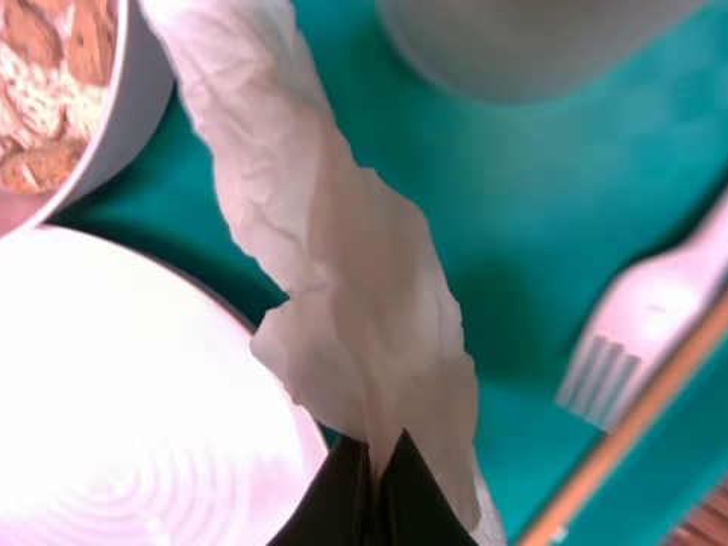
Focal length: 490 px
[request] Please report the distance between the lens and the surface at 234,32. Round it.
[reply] Depth: 11 cm.
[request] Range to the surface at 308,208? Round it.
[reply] Looks like 11 cm.
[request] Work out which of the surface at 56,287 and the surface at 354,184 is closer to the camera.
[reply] The surface at 354,184 is nearer.
